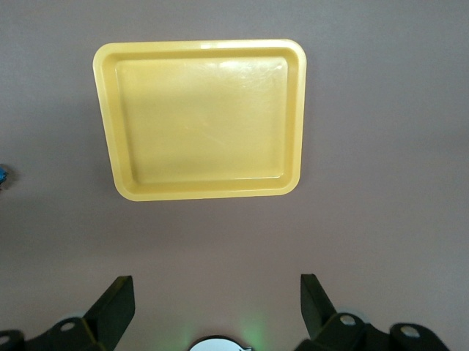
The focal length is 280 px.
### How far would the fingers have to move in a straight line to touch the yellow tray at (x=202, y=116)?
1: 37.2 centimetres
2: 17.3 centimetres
1

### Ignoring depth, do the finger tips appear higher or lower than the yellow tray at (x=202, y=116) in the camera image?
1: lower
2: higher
1

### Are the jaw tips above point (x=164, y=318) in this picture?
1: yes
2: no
1

